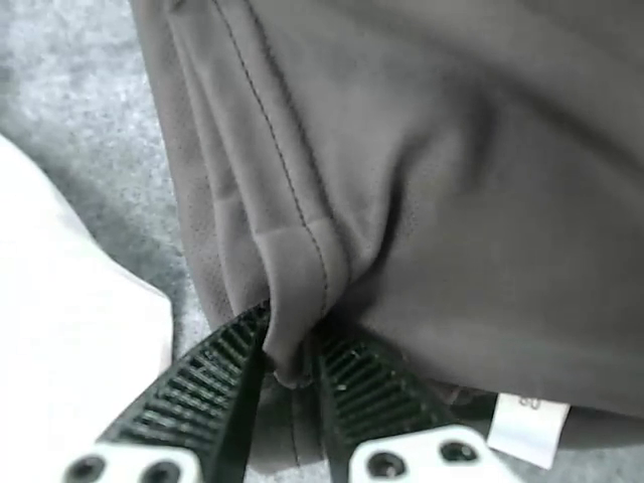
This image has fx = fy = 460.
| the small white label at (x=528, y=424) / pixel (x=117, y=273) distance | 11cm |
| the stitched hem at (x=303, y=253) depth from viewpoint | 11cm |
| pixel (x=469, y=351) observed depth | 11cm |
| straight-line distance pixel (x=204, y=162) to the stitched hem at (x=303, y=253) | 3cm |
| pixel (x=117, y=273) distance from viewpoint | 12cm |
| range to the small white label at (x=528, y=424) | 11cm |
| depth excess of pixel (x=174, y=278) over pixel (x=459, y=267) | 2cm |
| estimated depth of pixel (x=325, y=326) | 11cm |
